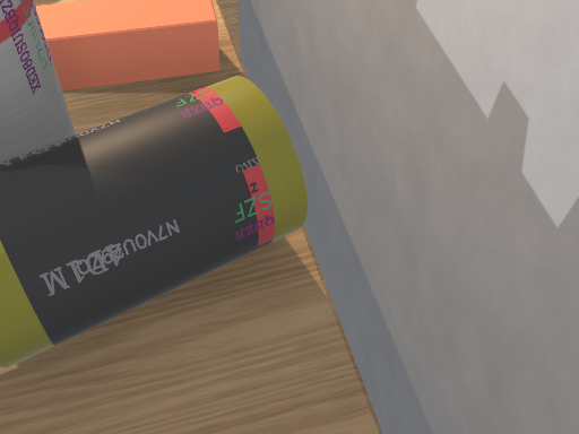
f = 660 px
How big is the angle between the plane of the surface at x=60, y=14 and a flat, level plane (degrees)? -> 0°
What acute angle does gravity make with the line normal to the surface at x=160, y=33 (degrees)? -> 88°
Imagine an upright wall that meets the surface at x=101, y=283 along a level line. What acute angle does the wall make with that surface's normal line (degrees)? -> 69°
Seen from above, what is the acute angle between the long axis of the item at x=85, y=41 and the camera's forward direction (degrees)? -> 73°
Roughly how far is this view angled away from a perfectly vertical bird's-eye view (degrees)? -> 36°
